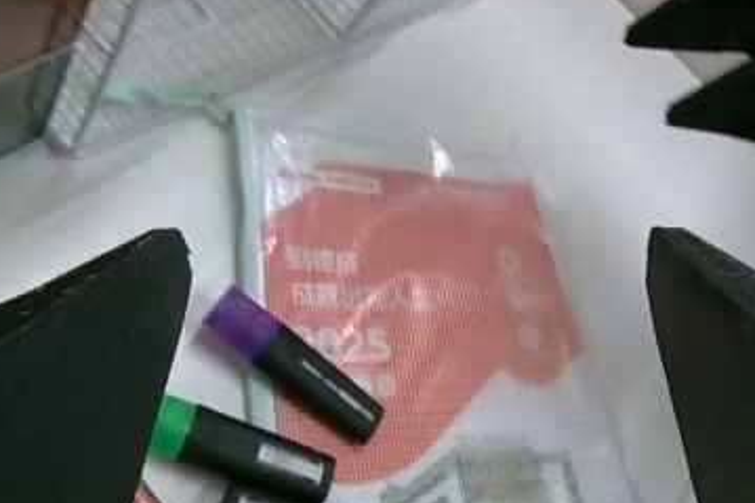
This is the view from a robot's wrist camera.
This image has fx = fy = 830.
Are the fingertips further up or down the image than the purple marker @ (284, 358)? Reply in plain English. The fingertips are further up in the image.
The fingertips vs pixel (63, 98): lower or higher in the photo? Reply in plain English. The fingertips are lower in the photo.
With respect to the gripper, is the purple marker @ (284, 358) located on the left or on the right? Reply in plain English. To center on the purple marker @ (284, 358), the arm must translate left.
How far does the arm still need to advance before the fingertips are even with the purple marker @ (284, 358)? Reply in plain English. The fingertips would come level with the purple marker @ (284, 358) after a forward move of 0.098 m.
